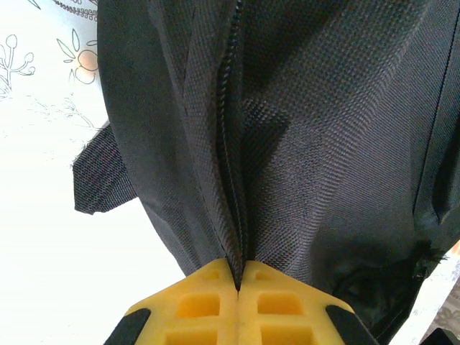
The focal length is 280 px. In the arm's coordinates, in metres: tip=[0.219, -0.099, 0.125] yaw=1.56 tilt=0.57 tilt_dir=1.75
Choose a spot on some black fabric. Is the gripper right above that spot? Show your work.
Black fabric: pixel (103, 187)
Going straight down, the gripper lands at: (183, 218)
Offset right in the picture ≈ -0.026 m
Offset up in the picture ≈ 0.000 m
Picture right, in the arm's axes = (cos(yaw), sin(yaw)) = (cos(1.56), sin(1.56)) = (0.011, 1.000)
Picture up, in the arm's axes = (-sin(yaw), cos(yaw)) = (-1.000, 0.011)
Move = offset right * picture right + offset up * picture up = -0.026 * (0.011, 1.000) + 0.000 * (-1.000, 0.011) = (0.000, -0.026) m
Target = tip + move = (0.219, -0.099) + (0.000, -0.026) = (0.219, -0.125) m
Length of the move = sqrt(0.000^2 + (-0.026)^2) = 0.026 m
Lined up (within 0.02 m)? 0.026 >= 0.02, so no
